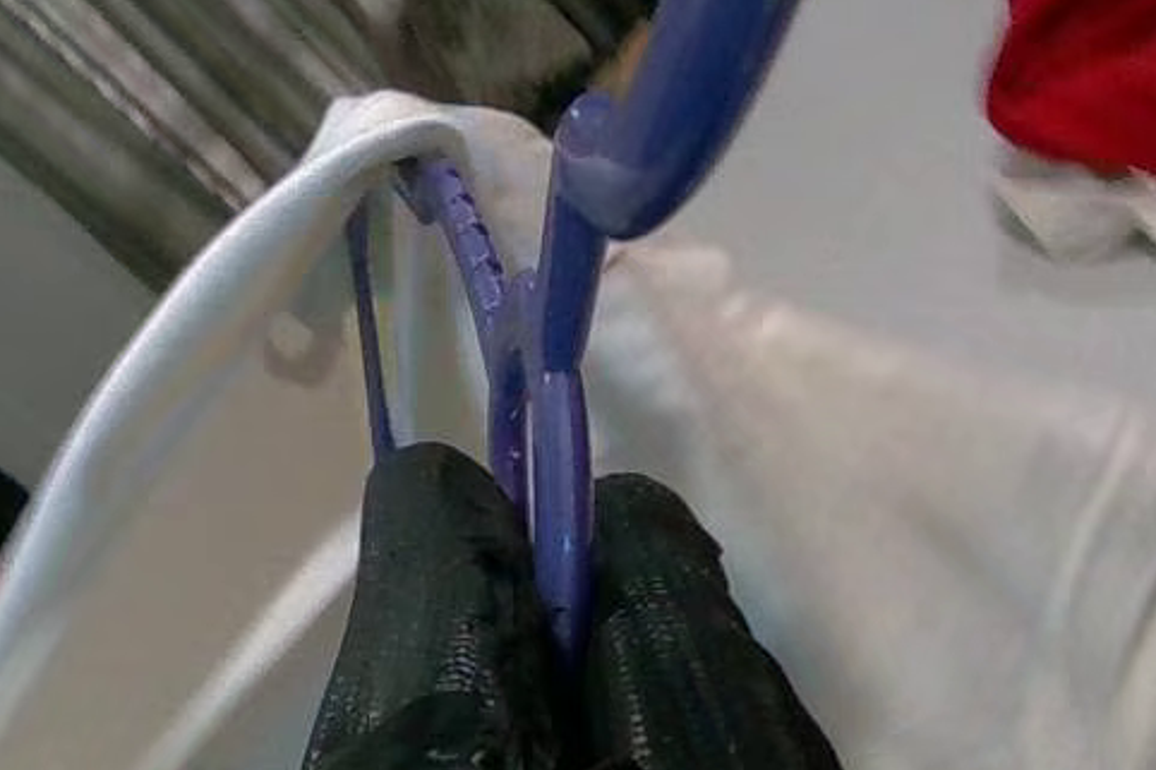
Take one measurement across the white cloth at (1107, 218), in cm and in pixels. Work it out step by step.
Real size ≈ 2.4 cm
Opposite edges: (1101, 258), (1114, 177)
Size in pixels = √((1114 - 1101)² + (258 - 177)²) = 82 px
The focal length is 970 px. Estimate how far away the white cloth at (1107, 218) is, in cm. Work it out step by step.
Distance from the camera = focal length · real size / size in pixels = 970 · 2.4 / 82 = 28.4 cm
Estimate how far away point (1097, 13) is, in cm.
30.8
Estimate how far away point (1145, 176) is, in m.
0.278
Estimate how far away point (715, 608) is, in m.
0.072
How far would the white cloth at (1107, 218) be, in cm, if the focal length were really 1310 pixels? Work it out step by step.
Distance from the camera = focal length · real size / size in pixels = 1310 · 2.4 / 82 = 38.3 cm
